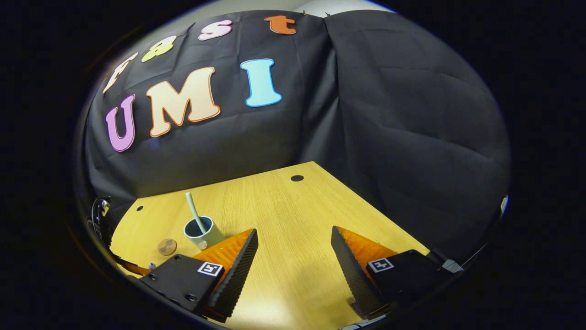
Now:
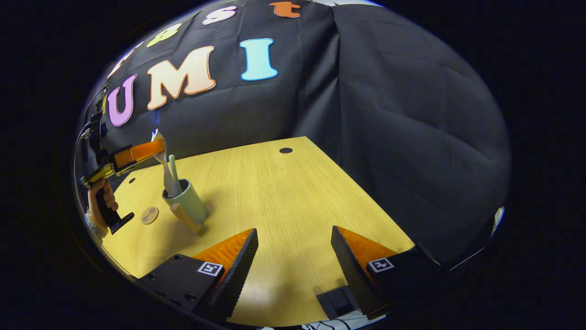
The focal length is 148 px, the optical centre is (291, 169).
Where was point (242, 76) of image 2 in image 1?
[247, 102]
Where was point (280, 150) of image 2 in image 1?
[291, 178]
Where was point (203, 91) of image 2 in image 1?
[207, 118]
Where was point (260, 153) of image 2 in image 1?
[272, 182]
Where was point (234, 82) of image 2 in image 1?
[239, 108]
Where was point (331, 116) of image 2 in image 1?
[335, 137]
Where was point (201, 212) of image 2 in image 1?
hidden
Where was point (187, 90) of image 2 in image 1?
[191, 117]
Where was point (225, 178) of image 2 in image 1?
[242, 210]
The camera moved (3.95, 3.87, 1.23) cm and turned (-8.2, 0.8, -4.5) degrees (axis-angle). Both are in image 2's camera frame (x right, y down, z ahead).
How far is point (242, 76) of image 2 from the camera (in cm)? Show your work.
In image 1: (247, 102)
Lens distortion: too large to triangulate
Depth ≈ 50.9 cm
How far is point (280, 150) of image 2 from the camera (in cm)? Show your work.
In image 1: (291, 178)
Lens distortion: small
Without the rotation = (291, 178) rotated by (8.2, -0.8, 4.5) degrees = (289, 157)
Parallax in x = 289 − 280 = 9 px, too small to triangulate
Depth ≈ 61.2 cm
